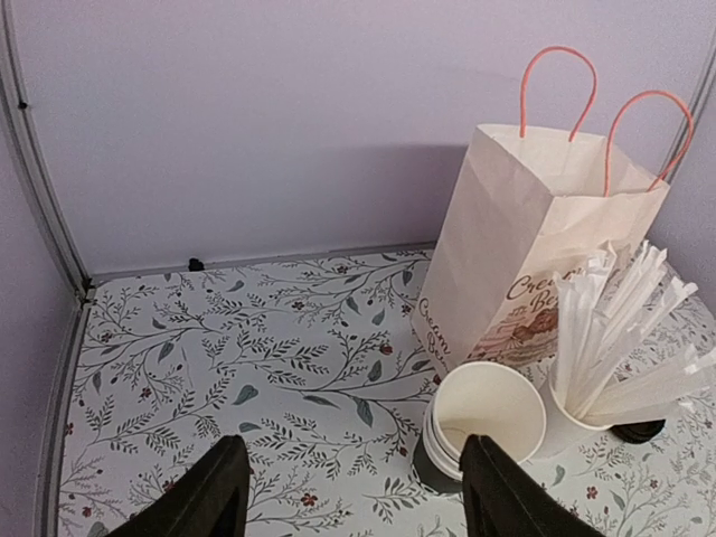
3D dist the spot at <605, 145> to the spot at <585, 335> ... 24.3cm
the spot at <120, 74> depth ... 34.2cm
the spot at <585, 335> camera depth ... 25.9cm
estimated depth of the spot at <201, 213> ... 49.6cm
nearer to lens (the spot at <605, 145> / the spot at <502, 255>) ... the spot at <502, 255>
